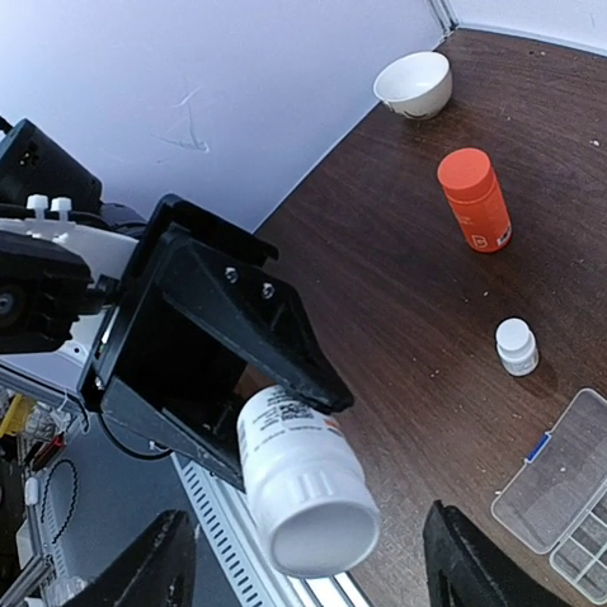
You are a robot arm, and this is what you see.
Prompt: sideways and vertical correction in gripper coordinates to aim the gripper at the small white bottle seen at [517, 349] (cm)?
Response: You'd move 16.9 centimeters to the right and 7.4 centimeters down.

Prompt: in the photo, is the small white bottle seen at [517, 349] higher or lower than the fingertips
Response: The small white bottle seen at [517, 349] is higher in the photo.

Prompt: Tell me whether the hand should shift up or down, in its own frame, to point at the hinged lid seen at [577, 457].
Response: In the tool frame, the vertical direction toward the hinged lid seen at [577, 457] is down.

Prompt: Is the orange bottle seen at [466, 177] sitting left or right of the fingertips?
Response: I'm going with right.

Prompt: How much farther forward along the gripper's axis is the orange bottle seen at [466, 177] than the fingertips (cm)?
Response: It's 30.8 centimeters.

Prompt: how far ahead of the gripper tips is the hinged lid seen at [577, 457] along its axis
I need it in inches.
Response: 6.0 inches ahead.

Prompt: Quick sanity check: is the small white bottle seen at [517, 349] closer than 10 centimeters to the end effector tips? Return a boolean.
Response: false

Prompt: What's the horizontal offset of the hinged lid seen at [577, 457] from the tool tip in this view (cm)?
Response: Just about 22.6 centimeters to the right.

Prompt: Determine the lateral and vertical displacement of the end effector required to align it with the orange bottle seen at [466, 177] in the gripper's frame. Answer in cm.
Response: Aligning the claw with the orange bottle seen at [466, 177] in the end effector's frame takes 14.4 centimeters to the right and 4.6 centimeters up.

